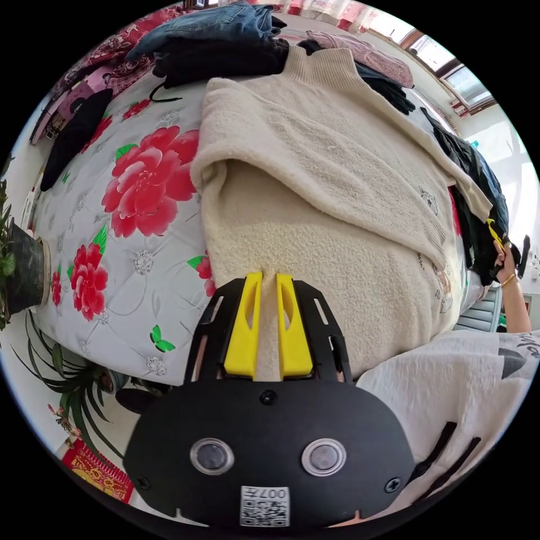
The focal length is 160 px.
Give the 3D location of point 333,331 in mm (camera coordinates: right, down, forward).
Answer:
(33, 30, 77)

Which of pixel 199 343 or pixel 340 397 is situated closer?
pixel 340 397

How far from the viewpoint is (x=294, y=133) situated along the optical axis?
17.7 centimetres

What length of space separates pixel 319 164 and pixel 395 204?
5.70 inches

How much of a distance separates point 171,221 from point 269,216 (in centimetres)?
13.2

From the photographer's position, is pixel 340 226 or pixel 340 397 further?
pixel 340 226

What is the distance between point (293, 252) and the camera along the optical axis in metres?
0.184

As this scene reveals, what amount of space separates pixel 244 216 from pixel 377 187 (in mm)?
213

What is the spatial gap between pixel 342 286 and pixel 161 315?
24.0 cm

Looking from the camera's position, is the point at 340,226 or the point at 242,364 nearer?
the point at 242,364

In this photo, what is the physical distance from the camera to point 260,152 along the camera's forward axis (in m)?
0.138

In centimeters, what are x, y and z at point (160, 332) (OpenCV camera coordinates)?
(-15.0, 7.9, 17.4)

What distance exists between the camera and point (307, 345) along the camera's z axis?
2.82 inches

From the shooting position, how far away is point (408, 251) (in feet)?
0.678

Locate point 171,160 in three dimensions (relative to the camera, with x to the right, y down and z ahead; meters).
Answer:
(-0.155, -0.178, 0.177)

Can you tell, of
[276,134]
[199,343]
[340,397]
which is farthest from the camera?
[276,134]

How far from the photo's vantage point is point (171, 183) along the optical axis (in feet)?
0.588

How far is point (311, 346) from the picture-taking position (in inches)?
2.77

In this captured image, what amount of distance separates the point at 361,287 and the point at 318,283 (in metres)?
0.065

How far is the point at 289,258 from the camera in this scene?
18.4cm

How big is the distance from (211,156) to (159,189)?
113 mm

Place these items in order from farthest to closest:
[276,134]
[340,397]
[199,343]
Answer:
[276,134], [199,343], [340,397]

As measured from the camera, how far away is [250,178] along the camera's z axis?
17.9 cm
